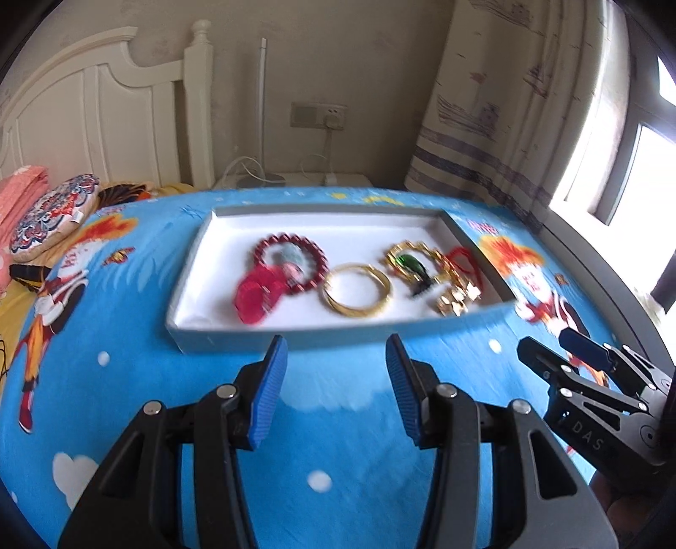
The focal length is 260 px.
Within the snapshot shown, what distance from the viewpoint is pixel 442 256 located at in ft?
0.90

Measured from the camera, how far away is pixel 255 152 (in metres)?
0.77

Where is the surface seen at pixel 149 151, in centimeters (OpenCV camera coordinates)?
(-62.3, -42.0, 62.8)

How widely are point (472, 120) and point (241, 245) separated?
1.956 ft

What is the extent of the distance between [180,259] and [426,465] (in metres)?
0.28

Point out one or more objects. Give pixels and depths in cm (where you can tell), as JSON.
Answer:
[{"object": "green pendant", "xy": [408, 262], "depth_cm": 26.0}, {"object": "gold ornament", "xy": [456, 298], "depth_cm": 21.2}, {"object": "white headboard", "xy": [97, 114]}, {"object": "red flower clip", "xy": [258, 292], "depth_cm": 17.9}, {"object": "round patterned cushion", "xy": [51, 216]}, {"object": "gold bangle", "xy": [357, 289]}]

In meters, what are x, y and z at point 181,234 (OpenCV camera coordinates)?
(-0.183, -0.051, 0.266)

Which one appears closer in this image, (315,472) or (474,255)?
(315,472)

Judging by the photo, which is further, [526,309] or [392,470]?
[526,309]

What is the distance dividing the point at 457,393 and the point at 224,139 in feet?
2.98

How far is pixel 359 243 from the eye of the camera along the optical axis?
0.953ft

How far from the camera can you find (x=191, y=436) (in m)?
0.06

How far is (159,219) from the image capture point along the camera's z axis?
0.923 feet

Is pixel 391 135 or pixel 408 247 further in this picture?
pixel 391 135

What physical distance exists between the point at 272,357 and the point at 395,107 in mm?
906

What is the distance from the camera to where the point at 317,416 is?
149 mm

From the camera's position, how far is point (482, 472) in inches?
4.66

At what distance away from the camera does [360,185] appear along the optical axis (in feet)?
2.62
